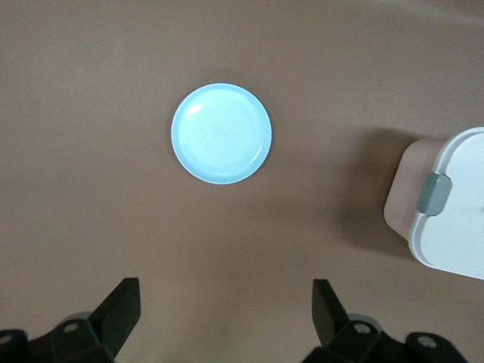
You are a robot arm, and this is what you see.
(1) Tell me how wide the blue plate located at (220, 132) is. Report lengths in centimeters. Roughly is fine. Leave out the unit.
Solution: 19
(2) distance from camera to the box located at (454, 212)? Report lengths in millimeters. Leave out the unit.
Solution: 464
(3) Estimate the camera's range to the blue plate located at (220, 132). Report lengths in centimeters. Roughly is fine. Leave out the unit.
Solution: 56
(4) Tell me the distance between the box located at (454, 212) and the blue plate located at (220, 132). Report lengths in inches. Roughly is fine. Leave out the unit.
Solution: 16
